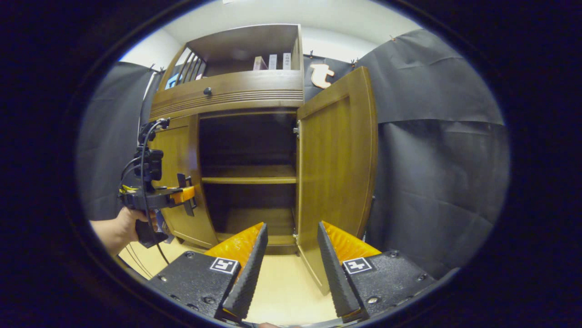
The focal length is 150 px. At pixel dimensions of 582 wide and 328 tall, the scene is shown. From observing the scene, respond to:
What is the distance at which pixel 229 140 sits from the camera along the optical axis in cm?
68.3

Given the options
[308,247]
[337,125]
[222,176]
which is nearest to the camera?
[337,125]

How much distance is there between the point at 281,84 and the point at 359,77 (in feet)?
1.016

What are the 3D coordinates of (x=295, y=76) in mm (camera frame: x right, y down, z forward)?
(10, -310, 361)

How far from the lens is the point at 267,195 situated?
31.06 inches

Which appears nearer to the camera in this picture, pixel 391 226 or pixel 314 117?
pixel 314 117

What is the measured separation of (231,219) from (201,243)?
232 millimetres

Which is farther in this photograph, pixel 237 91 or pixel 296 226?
pixel 296 226

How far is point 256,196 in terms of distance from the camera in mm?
783

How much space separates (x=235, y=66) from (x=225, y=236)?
1031mm

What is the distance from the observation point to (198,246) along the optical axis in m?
0.488

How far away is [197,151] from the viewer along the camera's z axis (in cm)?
35.5

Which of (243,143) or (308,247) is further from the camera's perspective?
(243,143)

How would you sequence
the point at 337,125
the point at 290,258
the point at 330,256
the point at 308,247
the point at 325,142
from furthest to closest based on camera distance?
the point at 290,258, the point at 308,247, the point at 325,142, the point at 337,125, the point at 330,256

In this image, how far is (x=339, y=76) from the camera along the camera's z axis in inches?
40.72

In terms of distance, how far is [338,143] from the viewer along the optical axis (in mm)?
187

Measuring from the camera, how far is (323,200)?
9.57 inches

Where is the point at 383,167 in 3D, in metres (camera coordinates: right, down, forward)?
(0.585, 0.000, 0.808)

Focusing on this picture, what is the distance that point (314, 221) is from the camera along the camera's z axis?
0.958ft

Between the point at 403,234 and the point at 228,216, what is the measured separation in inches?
35.48

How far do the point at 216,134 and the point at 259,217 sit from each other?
1.725 ft

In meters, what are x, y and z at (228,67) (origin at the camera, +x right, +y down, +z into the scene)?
(-0.393, -0.695, 0.634)

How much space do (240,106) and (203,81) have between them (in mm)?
186
